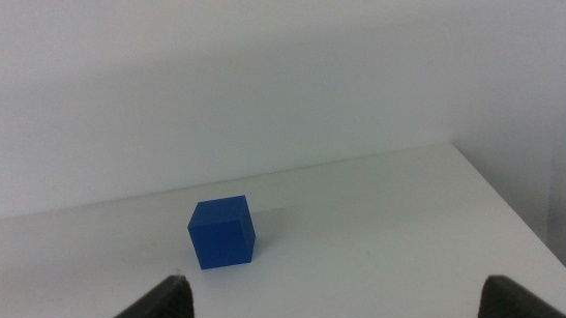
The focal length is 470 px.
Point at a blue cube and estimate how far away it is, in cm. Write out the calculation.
Pixel: (221, 231)
Edge pixels: (216, 200), (226, 266)
Size in the image = sqrt((226 - 216)^2 + (266 - 200)^2) = 67 px
Real size ≈ 6.6 cm
Distance = focal length * real size / size in the image = 470 * 6.6 / 67 = 46.3 cm
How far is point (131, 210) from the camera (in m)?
0.625
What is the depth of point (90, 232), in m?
0.584
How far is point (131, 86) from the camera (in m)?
0.606
